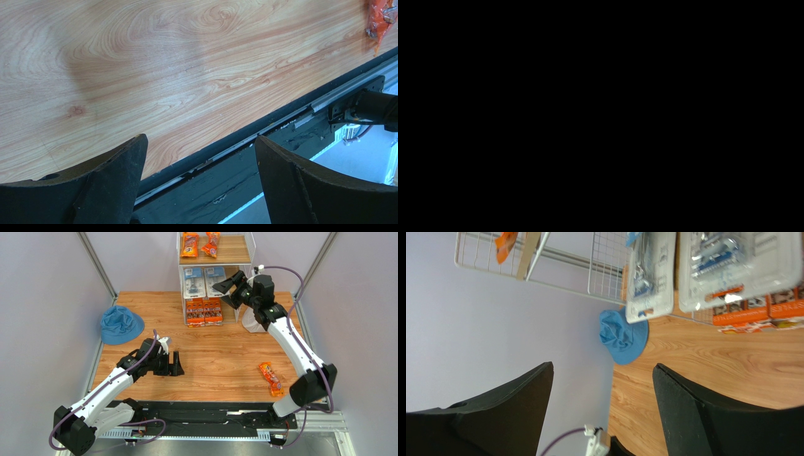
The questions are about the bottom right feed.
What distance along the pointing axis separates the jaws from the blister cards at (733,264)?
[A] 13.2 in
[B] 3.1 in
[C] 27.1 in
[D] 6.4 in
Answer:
B
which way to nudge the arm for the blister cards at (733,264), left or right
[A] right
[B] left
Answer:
A
